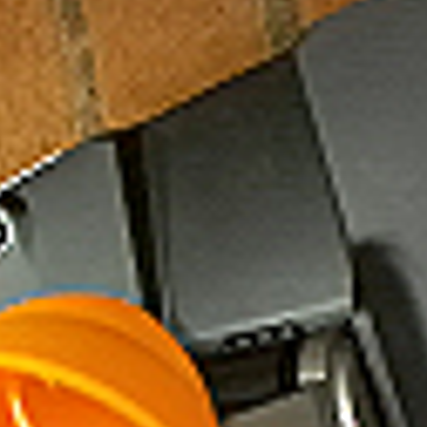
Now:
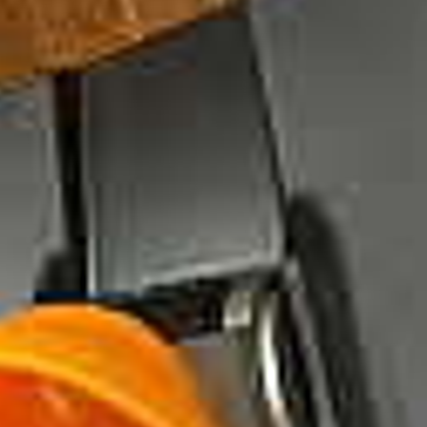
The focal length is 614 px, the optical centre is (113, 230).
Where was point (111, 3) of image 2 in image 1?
[167, 58]
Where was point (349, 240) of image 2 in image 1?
[418, 287]
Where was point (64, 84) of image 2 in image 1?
[126, 145]
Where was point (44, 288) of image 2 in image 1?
hidden
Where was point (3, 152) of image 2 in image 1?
[75, 213]
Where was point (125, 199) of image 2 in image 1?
[194, 251]
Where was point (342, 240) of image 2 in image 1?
[412, 287]
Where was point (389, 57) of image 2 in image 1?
out of view
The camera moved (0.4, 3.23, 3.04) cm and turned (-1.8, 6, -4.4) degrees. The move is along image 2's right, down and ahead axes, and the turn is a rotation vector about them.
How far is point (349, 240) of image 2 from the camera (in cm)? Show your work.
Same point in image 1: (418, 287)
Lens distortion: small
With the camera's turn undone = (418, 287) rotated by (1.8, -6, 4.4) degrees = (337, 285)
Parallax in y = 285 - 240 = 45 px
Pixels from centre = 285 - 230 = 55 px
Depth = (focal length × move down - pixels from centre × move ahead) / parallax = (614 × 3.23 - 55 × 3.04) / 45 = (1983.22 - 167.2) / 45 = 1816.02 / 45 = 40.4 cm
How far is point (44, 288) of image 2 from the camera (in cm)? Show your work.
Same point in image 1: hidden, so can't triangulate
Depth by eye ≈ 53.0 cm
